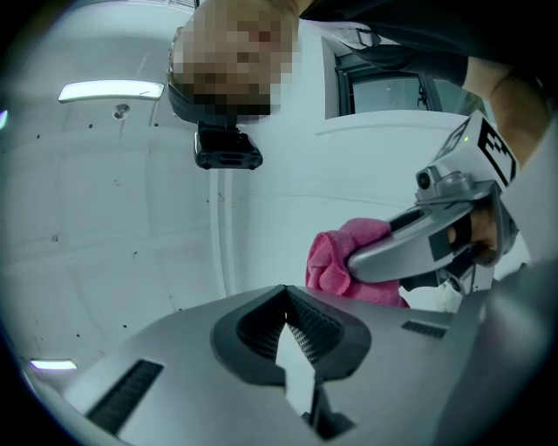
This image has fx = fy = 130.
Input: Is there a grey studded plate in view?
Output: no
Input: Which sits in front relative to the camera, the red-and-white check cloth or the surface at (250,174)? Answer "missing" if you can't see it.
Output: missing
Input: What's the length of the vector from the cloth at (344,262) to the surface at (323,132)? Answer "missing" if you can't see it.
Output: 3.5ft
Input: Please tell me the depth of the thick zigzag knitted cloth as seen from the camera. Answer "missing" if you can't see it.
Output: missing
